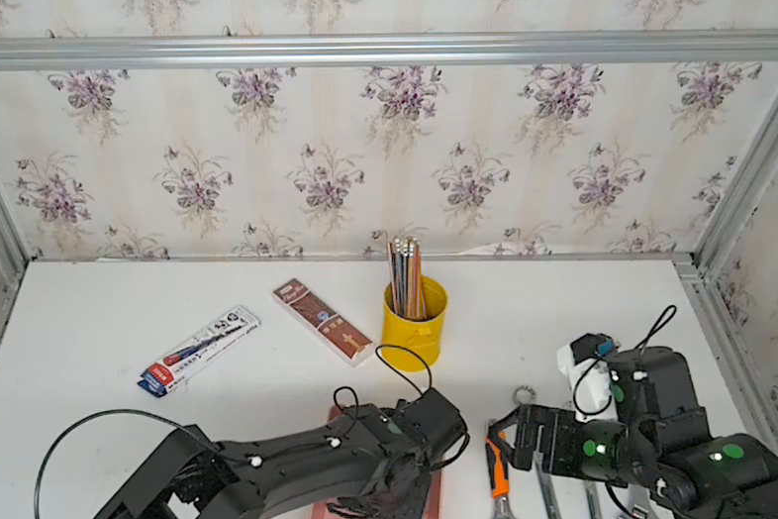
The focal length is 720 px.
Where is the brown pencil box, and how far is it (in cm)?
(352, 345), 110.1 cm
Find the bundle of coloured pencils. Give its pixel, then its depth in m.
(410, 298), 1.033 m
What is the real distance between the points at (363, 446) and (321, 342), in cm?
47.3
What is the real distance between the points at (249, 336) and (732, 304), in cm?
81.3
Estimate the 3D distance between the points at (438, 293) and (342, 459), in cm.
47.9
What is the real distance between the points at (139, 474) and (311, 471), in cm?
13.5
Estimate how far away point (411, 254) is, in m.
1.008
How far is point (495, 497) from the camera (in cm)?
94.7
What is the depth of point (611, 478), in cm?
68.7
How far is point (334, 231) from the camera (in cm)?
123.5
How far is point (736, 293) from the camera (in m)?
1.213
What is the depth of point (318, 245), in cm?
125.3
